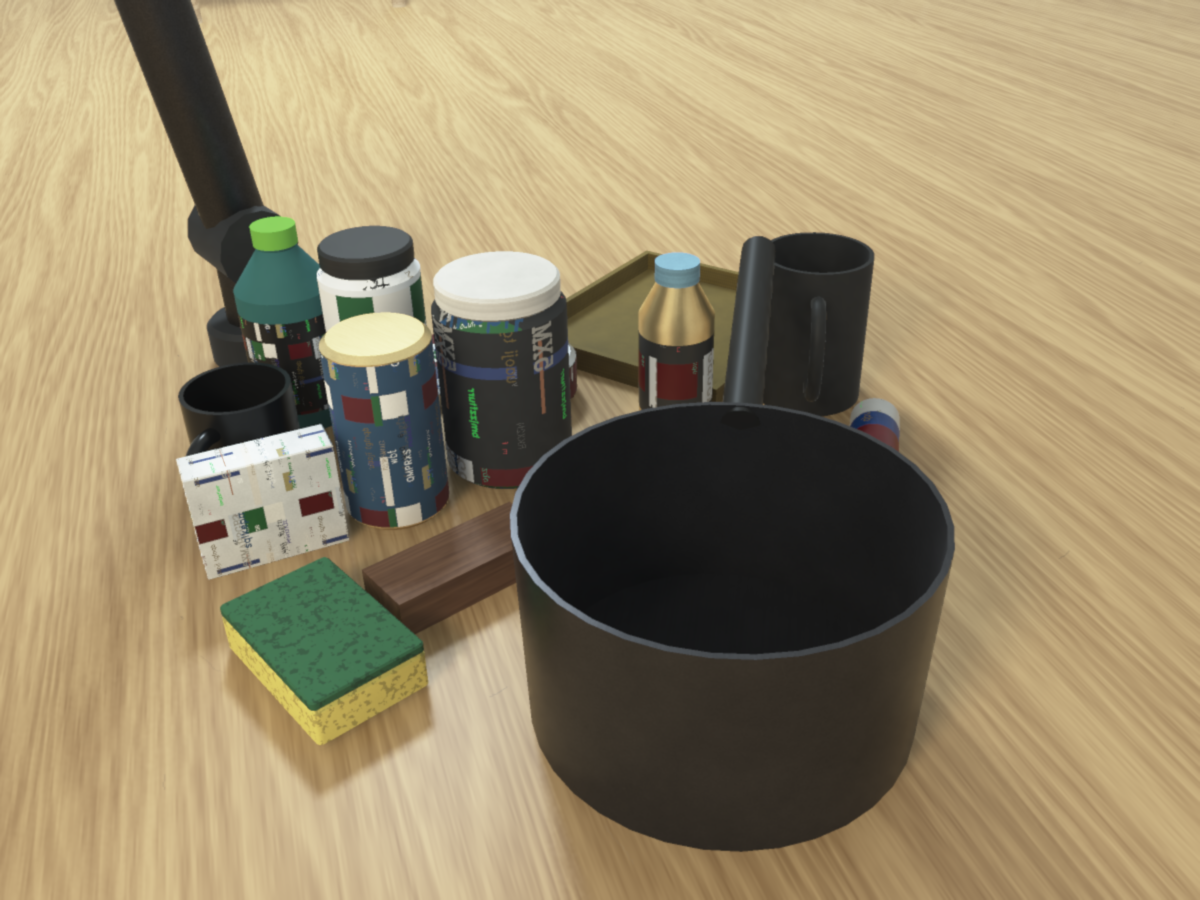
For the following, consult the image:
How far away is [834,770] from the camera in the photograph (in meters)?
0.475

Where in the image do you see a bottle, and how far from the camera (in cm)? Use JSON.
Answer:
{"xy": [285, 314], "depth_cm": 75.7}

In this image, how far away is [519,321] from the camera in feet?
2.216

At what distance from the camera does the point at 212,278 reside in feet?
3.443

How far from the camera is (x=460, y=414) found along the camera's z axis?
2.334 ft

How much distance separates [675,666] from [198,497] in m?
0.329

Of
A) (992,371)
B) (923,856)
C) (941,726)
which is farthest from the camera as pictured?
(992,371)

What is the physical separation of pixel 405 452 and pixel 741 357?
0.680 ft

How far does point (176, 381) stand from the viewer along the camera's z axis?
0.877 metres

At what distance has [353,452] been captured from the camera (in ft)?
2.204

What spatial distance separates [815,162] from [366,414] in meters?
0.817

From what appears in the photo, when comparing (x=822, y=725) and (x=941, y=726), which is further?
(x=941, y=726)

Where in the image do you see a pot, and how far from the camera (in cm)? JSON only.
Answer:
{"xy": [731, 575], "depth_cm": 65.0}

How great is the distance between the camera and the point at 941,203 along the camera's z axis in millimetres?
1177

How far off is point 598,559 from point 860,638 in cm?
20.9

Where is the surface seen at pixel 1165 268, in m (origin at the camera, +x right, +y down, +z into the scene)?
(0.514, -0.165, 1.021)

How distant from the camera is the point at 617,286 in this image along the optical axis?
1002 millimetres

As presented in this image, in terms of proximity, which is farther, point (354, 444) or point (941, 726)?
point (354, 444)

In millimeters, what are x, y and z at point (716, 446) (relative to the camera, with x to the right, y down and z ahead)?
(63, -2, 608)
